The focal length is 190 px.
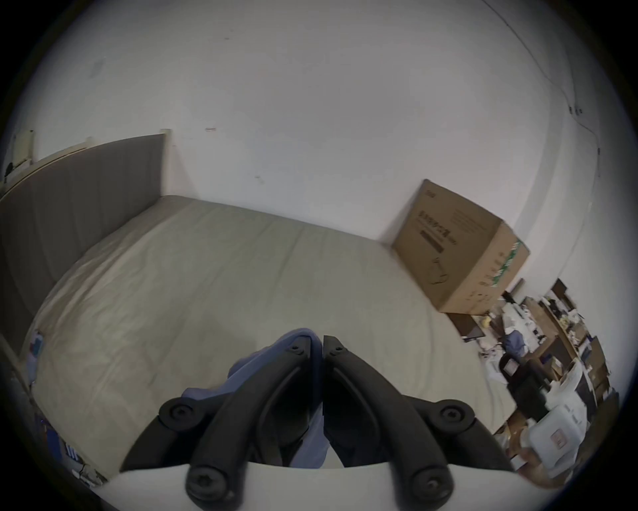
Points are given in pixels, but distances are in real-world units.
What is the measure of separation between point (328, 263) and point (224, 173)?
0.734 metres

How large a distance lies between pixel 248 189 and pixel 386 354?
0.984m

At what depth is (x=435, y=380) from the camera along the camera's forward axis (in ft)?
1.371

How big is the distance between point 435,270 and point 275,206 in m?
0.908

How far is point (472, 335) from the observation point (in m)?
0.654

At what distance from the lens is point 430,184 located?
0.951 meters

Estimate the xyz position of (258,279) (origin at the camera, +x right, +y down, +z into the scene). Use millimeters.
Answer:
(-188, 72, 563)

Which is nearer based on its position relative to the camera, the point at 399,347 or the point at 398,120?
the point at 399,347

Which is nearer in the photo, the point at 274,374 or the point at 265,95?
the point at 274,374

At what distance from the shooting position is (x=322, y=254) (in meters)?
0.816

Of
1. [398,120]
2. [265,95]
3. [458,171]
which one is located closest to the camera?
[265,95]

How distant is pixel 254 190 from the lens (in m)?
0.950

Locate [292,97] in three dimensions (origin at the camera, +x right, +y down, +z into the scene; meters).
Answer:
(-0.128, -0.769, 0.702)

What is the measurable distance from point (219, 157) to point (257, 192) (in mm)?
290

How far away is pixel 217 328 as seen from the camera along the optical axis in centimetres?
38.0

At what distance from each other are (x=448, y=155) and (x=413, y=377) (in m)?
1.220

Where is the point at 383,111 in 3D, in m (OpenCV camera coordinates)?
(0.335, -0.756, 0.762)

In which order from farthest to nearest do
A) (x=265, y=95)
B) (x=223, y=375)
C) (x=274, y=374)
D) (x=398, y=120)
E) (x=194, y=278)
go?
(x=398, y=120) → (x=265, y=95) → (x=194, y=278) → (x=223, y=375) → (x=274, y=374)

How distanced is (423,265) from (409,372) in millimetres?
631

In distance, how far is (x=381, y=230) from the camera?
117.2 centimetres

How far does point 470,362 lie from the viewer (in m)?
0.506

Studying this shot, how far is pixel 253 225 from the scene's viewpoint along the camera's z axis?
0.828 meters

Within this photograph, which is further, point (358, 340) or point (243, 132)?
point (243, 132)
